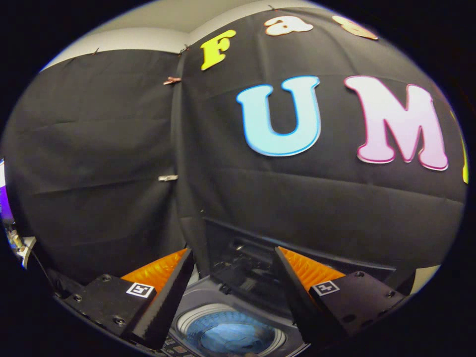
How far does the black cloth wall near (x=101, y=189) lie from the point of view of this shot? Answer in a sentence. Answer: The camera sees the black cloth wall near (x=101, y=189) at a depth of 625 mm.
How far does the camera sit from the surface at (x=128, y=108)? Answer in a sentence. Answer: Measured from the camera, the surface at (x=128, y=108) is 682 mm away.
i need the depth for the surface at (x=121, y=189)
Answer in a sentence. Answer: The surface at (x=121, y=189) is at a depth of 708 mm.
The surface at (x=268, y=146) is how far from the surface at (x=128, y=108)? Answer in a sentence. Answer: The real-world distance between the surface at (x=128, y=108) and the surface at (x=268, y=146) is approximately 806 mm.
